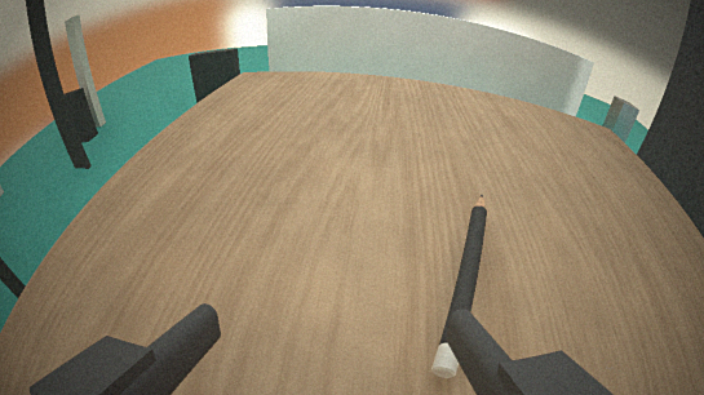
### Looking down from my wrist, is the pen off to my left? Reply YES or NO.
NO

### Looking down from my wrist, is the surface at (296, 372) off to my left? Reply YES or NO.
YES

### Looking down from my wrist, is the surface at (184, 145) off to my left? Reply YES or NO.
YES

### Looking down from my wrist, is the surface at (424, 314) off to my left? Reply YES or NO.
NO

